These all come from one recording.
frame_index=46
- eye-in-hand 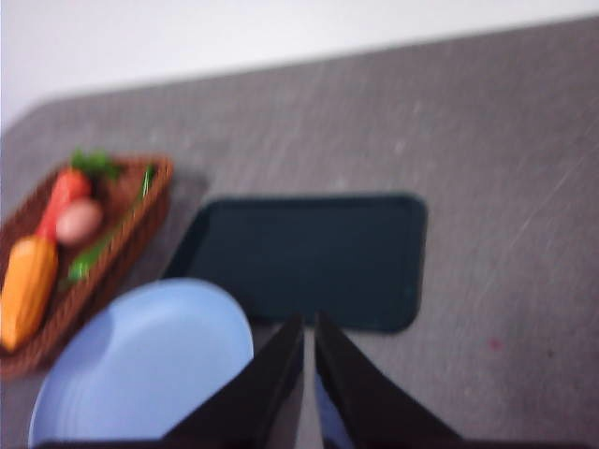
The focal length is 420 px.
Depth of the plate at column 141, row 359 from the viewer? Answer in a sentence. The distance from the camera to the plate at column 141, row 359 is 0.397 m.
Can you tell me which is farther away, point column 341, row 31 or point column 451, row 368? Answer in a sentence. Comparing how far point column 341, row 31 and point column 451, row 368 are from the camera, the farther is point column 341, row 31.
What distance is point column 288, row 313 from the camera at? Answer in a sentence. The range from the camera to point column 288, row 313 is 0.387 m.
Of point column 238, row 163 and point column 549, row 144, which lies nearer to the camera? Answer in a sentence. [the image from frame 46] In the depth comparison of point column 238, row 163 and point column 549, row 144, the closer one is point column 549, row 144.
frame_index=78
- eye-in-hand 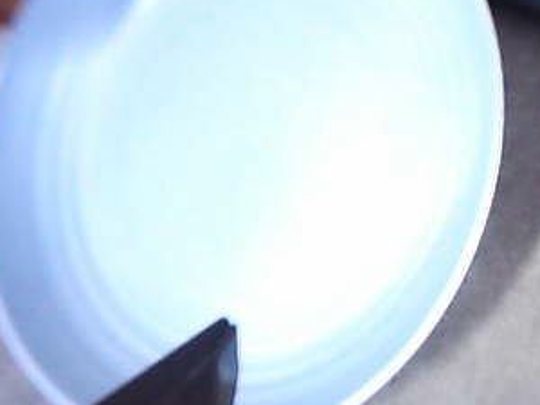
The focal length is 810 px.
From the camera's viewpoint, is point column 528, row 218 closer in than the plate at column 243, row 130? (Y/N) Y
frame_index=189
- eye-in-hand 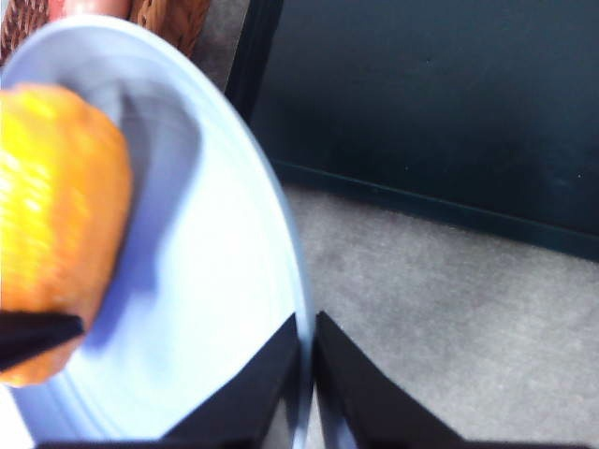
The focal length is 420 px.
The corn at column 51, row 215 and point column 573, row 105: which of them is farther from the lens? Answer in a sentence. Ranking the corn at column 51, row 215 and point column 573, row 105 by depth, the farther comes out as point column 573, row 105.
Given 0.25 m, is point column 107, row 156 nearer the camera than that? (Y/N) Y
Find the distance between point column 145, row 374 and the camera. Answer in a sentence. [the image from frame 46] From where the picture was taken, point column 145, row 374 is about 0.384 m away.
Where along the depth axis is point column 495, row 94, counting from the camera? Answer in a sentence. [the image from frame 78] In camera coordinates, point column 495, row 94 has a depth of 0.217 m.
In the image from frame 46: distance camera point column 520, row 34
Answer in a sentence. From the look of it, point column 520, row 34 is 0.622 m from the camera.
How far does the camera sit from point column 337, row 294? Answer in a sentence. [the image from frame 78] Point column 337, row 294 sits 0.262 m from the camera.
